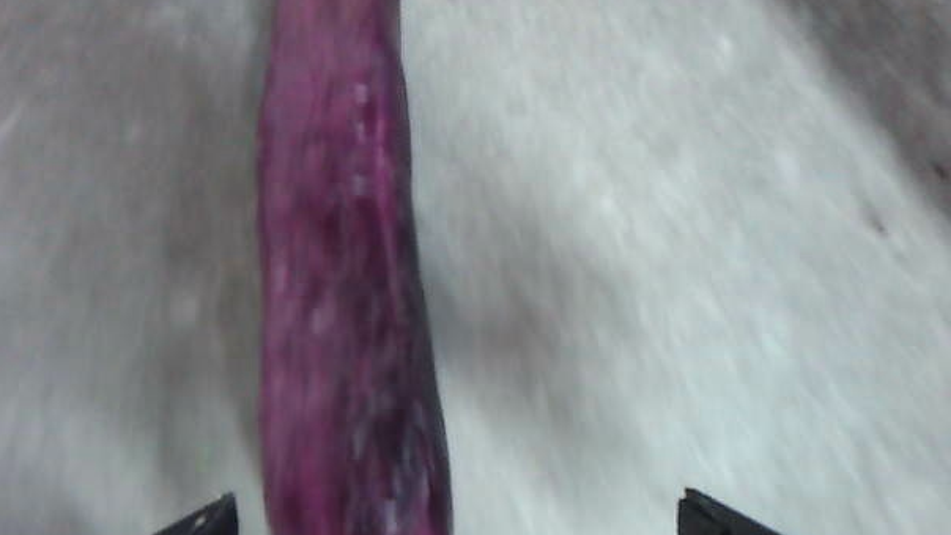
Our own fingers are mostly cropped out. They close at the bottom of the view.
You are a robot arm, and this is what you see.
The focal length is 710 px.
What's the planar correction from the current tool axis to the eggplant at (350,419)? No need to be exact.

1 inch to the left and 0 inches up should do it.

